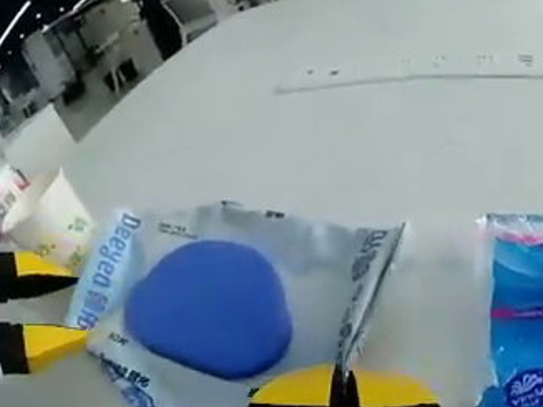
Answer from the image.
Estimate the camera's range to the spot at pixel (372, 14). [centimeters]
approx. 47.6 cm
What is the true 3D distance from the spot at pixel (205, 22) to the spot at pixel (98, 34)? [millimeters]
approx. 2880 mm
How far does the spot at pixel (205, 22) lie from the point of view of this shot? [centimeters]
approx. 256.8 cm
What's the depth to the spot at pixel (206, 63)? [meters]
approx. 0.583 m
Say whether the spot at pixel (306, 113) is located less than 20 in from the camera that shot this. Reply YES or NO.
YES
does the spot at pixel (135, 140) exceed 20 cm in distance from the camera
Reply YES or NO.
YES
